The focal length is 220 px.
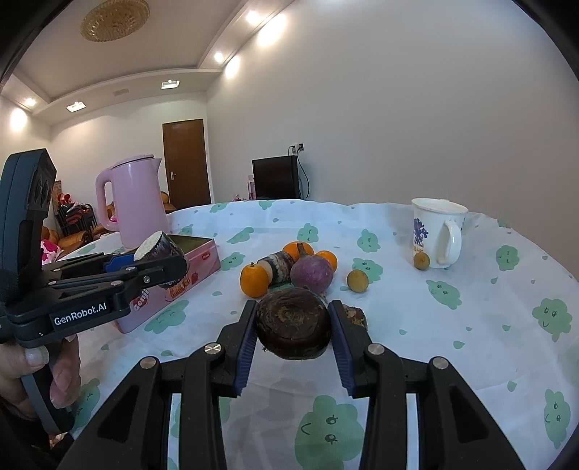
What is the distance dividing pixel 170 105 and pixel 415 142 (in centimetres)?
449.6

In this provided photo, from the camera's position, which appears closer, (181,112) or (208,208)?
(208,208)

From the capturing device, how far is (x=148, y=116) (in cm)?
311.7

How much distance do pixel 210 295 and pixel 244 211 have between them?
0.292 m

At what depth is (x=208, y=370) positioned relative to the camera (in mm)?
62

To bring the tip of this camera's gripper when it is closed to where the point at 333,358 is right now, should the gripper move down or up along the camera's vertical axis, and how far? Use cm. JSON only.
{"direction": "down", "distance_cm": 5.8}

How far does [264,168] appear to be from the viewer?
86.18 inches

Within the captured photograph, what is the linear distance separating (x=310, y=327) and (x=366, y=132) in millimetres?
1543

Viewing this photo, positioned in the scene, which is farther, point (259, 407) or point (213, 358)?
point (259, 407)

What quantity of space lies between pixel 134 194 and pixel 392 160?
135.3 centimetres

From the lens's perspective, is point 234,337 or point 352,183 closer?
point 234,337

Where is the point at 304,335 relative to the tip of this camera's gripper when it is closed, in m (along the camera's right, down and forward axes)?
(0.005, 0.003, -0.035)

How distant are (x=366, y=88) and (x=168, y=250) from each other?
159.9cm

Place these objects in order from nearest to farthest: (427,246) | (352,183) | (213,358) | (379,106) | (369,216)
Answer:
(213,358), (427,246), (369,216), (379,106), (352,183)

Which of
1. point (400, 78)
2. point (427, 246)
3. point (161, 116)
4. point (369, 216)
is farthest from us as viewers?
point (161, 116)

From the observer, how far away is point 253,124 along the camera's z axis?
241.5 centimetres

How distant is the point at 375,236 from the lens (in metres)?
0.411

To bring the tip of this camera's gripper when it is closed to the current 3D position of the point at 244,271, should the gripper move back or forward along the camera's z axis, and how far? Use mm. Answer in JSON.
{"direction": "forward", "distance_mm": 133}

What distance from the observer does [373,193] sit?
1421 millimetres

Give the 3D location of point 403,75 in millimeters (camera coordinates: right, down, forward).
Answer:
(680, -1052, 920)

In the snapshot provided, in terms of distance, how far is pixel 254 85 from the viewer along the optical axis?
2180 millimetres

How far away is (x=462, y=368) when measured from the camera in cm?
13.0

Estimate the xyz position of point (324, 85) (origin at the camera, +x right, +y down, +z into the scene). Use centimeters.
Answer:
(26.1, -130.1, 142.4)

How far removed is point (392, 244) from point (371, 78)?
138.0 cm

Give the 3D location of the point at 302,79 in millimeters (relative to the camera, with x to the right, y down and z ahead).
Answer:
(97, -1512, 1572)

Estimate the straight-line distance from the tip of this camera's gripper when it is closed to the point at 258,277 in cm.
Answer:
13.4

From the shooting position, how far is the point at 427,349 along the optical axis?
0.527 feet
